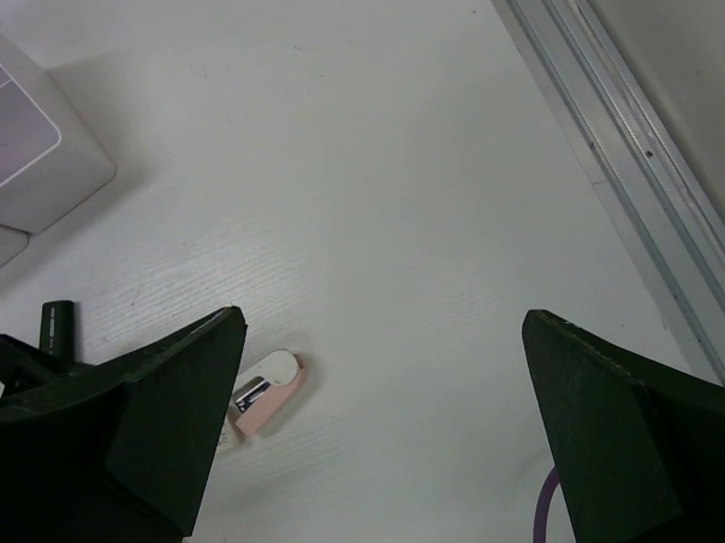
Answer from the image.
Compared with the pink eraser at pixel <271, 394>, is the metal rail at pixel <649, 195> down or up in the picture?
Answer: Up
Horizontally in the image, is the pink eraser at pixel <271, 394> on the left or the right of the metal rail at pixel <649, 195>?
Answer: Left
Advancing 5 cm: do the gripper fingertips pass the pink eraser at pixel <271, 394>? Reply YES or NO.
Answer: NO
